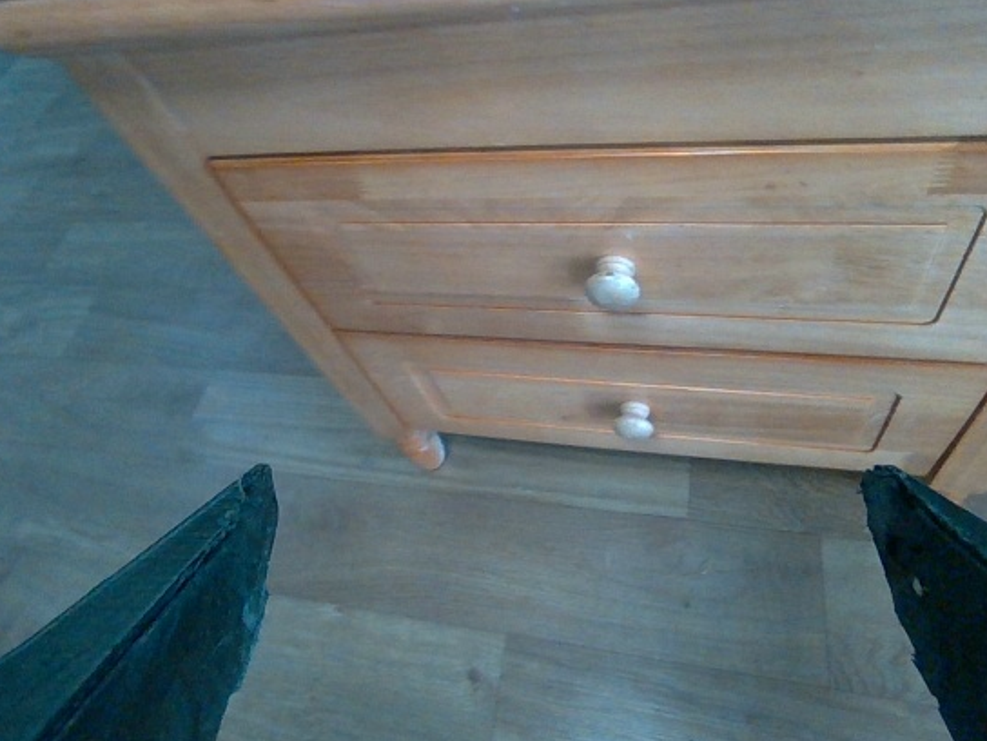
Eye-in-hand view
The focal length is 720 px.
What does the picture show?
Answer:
A gripper's view of a wooden furniture piece with two closed drawers, standing on a plank floor.
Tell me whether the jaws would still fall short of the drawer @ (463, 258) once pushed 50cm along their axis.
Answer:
No.
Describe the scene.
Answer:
A light wooden cabinet with two closed drawers, one above the other, stands on a wood-look plank floor. Each drawer has a round, pale knob in the middle. Two dark, pointed gripper fingers reach in from the lower left and right edges.
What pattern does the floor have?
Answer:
Wood-grain planks
